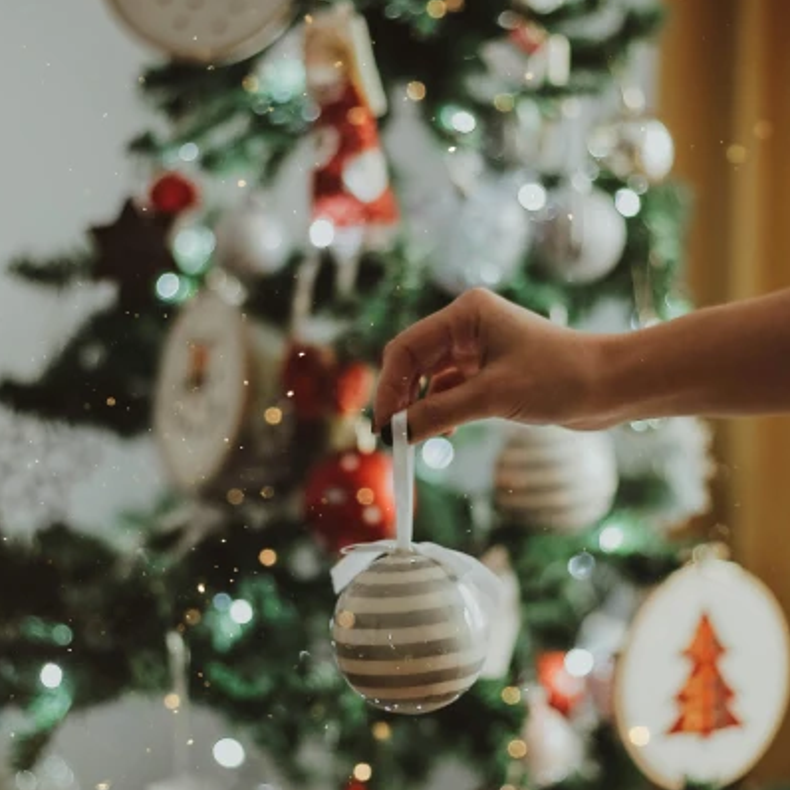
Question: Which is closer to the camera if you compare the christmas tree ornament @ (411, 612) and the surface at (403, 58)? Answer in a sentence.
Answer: Measured from the camera, the closer of the christmas tree ornament @ (411, 612) and the surface at (403, 58) is the christmas tree ornament @ (411, 612).

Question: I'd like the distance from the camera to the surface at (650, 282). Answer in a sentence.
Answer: In this image, the depth of the surface at (650, 282) is roughly 130 cm.

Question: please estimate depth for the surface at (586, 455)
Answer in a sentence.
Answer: The distance from the camera to the surface at (586, 455) is 124 cm.

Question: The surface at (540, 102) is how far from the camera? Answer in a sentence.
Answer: From where the picture was taken, the surface at (540, 102) is about 128 cm away.

